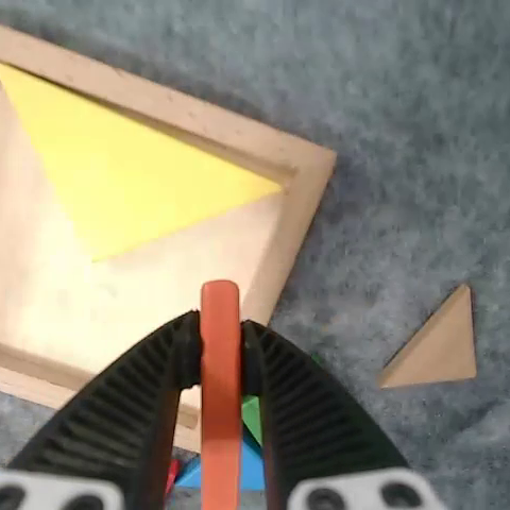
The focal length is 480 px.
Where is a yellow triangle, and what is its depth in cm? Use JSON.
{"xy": [132, 181], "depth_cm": 15.7}
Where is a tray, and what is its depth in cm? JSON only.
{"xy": [302, 170], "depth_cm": 15.3}
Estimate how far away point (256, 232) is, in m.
0.17
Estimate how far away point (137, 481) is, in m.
0.08
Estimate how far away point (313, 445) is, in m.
0.09
